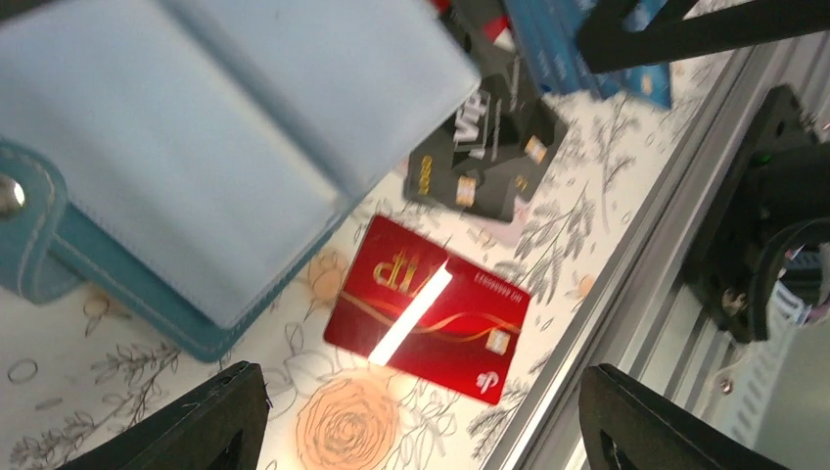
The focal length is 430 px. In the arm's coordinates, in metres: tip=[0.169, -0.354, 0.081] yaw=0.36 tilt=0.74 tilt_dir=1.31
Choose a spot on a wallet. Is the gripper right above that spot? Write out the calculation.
Wallet: at (211, 119)
Going straight down, the gripper lands at: (336, 352)
Gap right in the picture ≈ -0.046 m
Gap up in the picture ≈ 0.075 m
Picture right, in the arm's axes = (cos(yaw), sin(yaw)) = (cos(0.36), sin(0.36)) = (0.936, 0.352)
Picture up, in the arm's axes = (-sin(yaw), cos(yaw)) = (-0.352, 0.936)
Move = gap right * picture right + gap up * picture up = -0.046 * (0.936, 0.352) + 0.075 * (-0.352, 0.936) = (-0.069, 0.054) m
Target = tip + move = (0.169, -0.354) + (-0.069, 0.054) = (0.100, -0.300) m
Length of the move = sqrt((-0.069)^2 + 0.054^2) = 0.088 m
Lined up (within 0.02 m)? 0.088 >= 0.02, so no
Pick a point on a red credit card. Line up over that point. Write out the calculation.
Red credit card: at (428, 315)
Going straight down, the gripper lands at: (336, 352)
Gap right in the picture ≈ 0.038 m
Gap up in the picture ≈ 0.012 m
Picture right, in the arm's axes = (cos(yaw), sin(yaw)) = (cos(0.36), sin(0.36)) = (0.936, 0.352)
Picture up, in the arm's axes = (-sin(yaw), cos(yaw)) = (-0.352, 0.936)
Move = gap right * picture right + gap up * picture up = 0.038 * (0.936, 0.352) + 0.012 * (-0.352, 0.936) = (0.031, 0.025) m
Target = tip + move = (0.169, -0.354) + (0.031, 0.025) = (0.200, -0.329) m
Length of the move = sqrt(0.031^2 + 0.025^2) = 0.040 m
Lined up before moving (within 0.02 m)? 0.040 >= 0.02, so no
